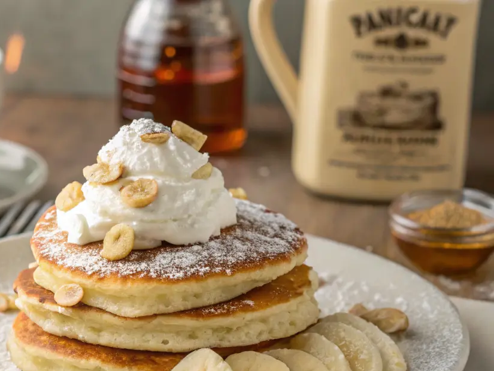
Query: Along whichever side is longest, how long is the pancake at pixel (186,325)? Reply in plain English.
Result: From one end to the other, the pancake at pixel (186,325) is roughly 12.2 centimeters.
Query: Find the distance between the pancake at pixel (186,325) and the camera. Reply in plain English.
Result: Looking through the camera, the pancake at pixel (186,325) is about 57.5 centimeters away.
